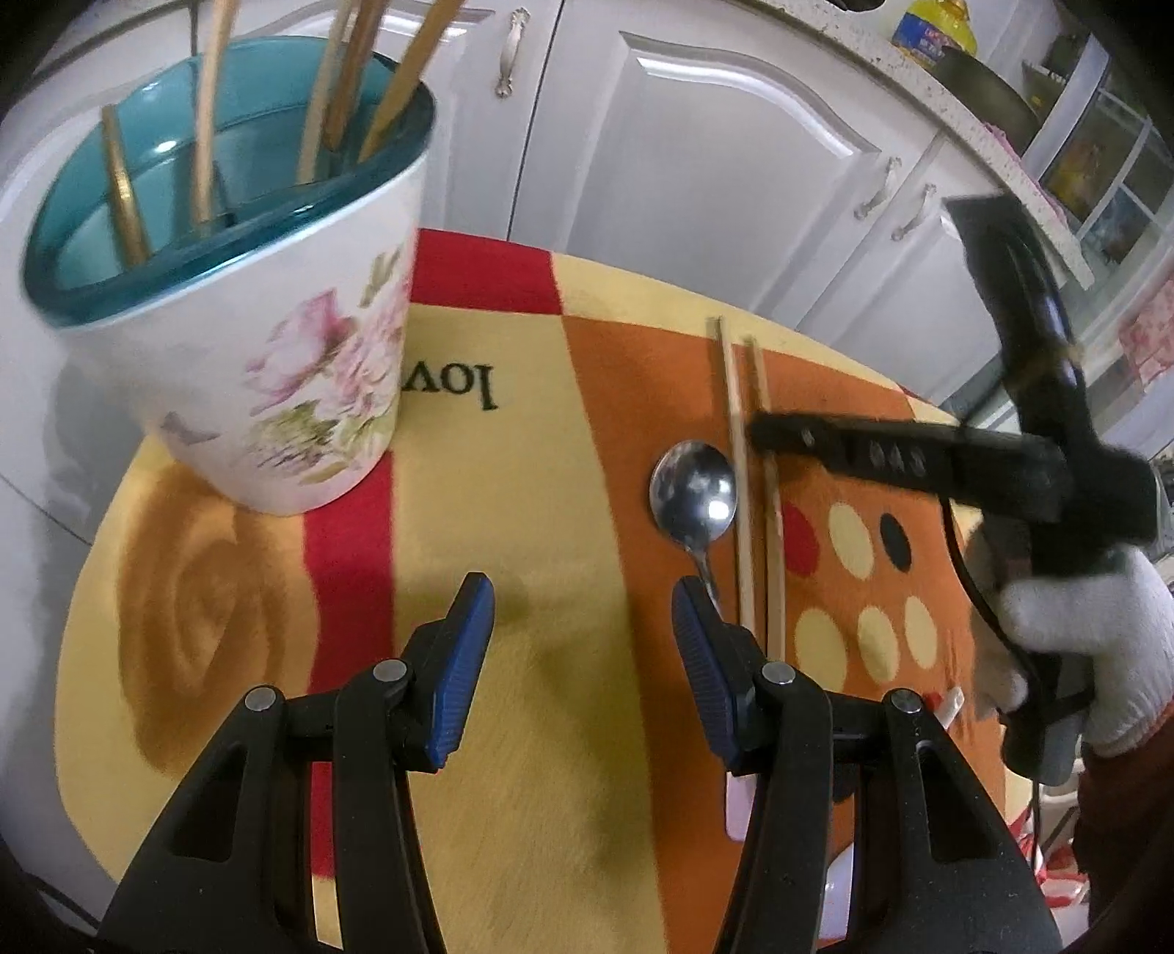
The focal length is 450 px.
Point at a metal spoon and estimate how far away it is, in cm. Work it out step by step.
Position in the image: (694, 500)
Edges: (649, 507), (731, 525)
Apparent size = sqrt((731 - 649)**2 + (525 - 507)**2) = 84 px
True size ~ 3.3 cm
Depth = focal length * true size / apparent size = 450 * 3.3 / 84 = 17.7 cm
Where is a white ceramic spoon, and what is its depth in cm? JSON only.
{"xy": [738, 808], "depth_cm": 12.7}
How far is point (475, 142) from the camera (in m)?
0.390
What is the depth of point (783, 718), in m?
0.065
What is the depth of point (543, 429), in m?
0.185
